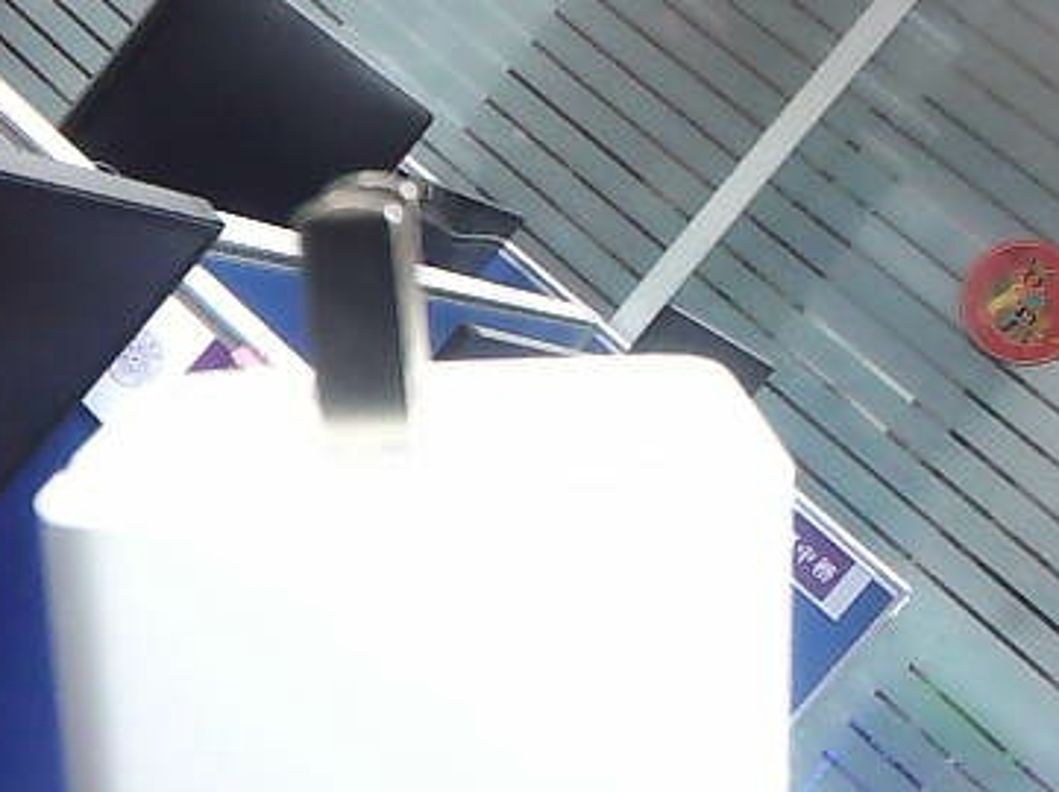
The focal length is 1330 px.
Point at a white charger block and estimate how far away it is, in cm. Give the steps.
Position in the image: (429, 708)
Edge pixels: (60, 683), (784, 683)
Size in the image = 784 − 60 = 724 px
Physical size ≈ 4.8 cm
Distance = focal length × physical size ÷ size in the image = 1330 × 4.8 ÷ 724 = 8.8 cm
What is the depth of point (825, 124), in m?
1.769
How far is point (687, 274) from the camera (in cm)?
177.3
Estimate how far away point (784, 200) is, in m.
1.770
